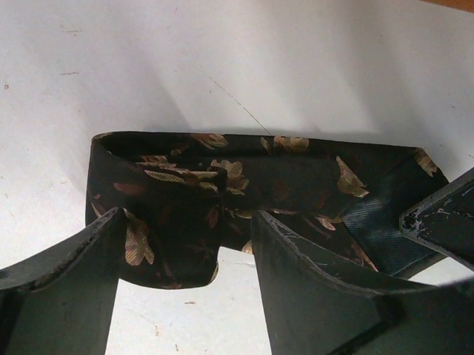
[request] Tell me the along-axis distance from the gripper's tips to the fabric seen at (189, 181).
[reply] Around 0.7 cm forward.
